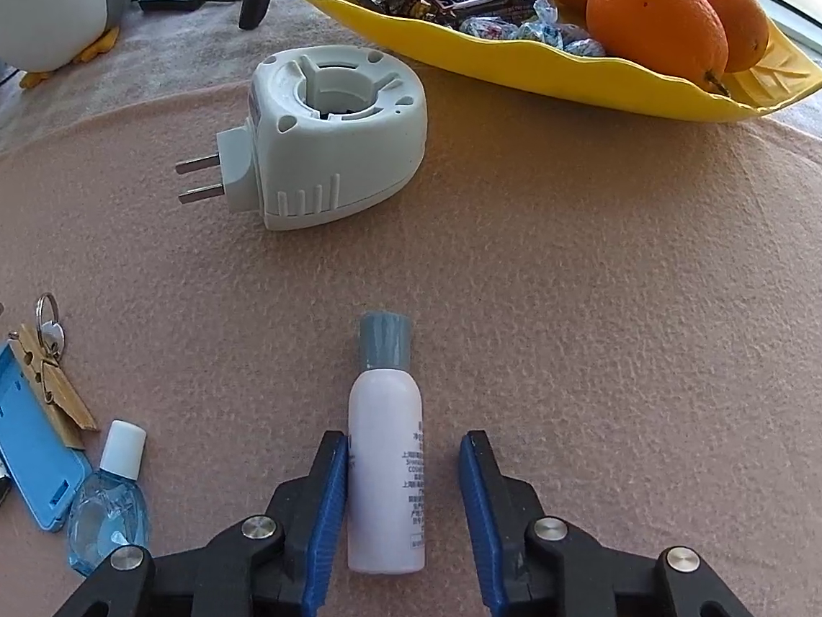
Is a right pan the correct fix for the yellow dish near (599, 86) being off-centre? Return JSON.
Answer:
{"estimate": "yes"}
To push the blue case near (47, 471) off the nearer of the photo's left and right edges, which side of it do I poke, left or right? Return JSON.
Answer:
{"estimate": "right"}
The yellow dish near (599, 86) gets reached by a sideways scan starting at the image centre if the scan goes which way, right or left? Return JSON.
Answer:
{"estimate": "right"}
